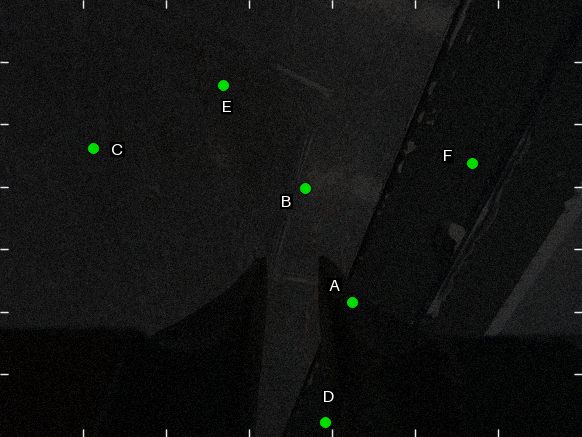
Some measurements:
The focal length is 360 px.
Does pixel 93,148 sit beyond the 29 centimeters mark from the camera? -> No
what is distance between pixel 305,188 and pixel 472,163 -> 9.7 centimeters
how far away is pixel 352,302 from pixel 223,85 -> 12.8 centimeters
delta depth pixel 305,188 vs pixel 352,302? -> 10.6 centimeters
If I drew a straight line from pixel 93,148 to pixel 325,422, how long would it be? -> 26.7 centimeters
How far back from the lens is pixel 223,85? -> 17.3 centimeters
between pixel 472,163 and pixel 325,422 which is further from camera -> Pixel 325,422
